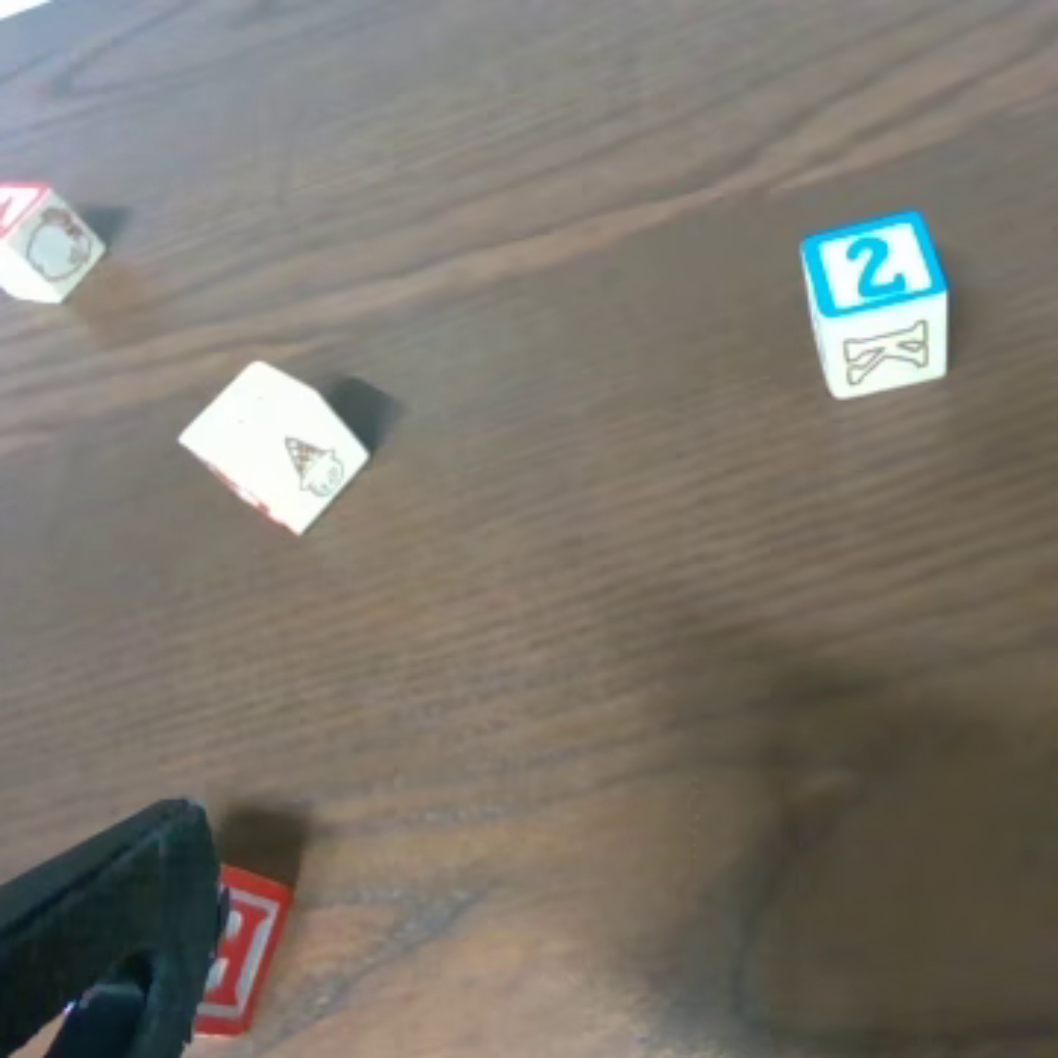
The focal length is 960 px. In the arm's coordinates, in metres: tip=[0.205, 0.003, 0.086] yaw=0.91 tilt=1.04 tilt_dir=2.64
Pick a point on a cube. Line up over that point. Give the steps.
Cube: at (874, 274)
Going straight down, the gripper lands at: (799, 1005)
Gap right in the image ≈ 0.031 m
Gap up in the image ≈ 0.149 m
Image right, in the arm's axes = (cos(yaw), sin(yaw)) = (cos(0.91), sin(0.91)) = (0.614, 0.790)
Image up, in the arm's axes = (-sin(yaw), cos(yaw)) = (-0.790, 0.614)
Move = gap right × image right + gap up × image up = 0.031 × (0.614, 0.790) + 0.149 × (-0.790, 0.614) = (-0.099, 0.116) m
New position = tip + move = (0.205, 0.003) + (-0.099, 0.116) = (0.106, 0.119) m
Distance to move = √((-0.099)² + 0.116²) = 0.153 m
Lined up before the move (within 0.02 m)? 0.153 ≥ 0.02, so no
